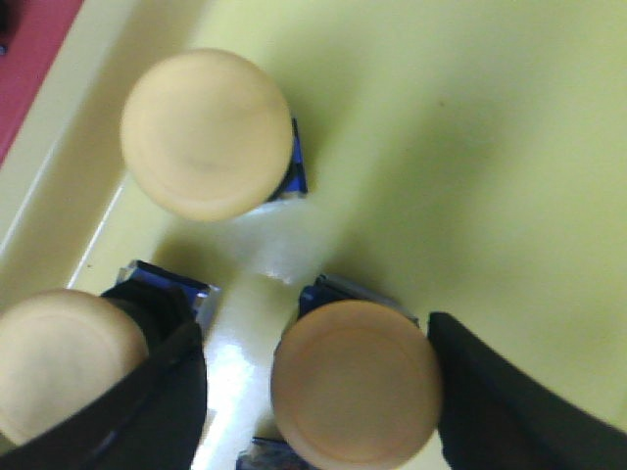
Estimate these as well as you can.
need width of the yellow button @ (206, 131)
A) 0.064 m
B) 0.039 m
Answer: B) 0.039 m
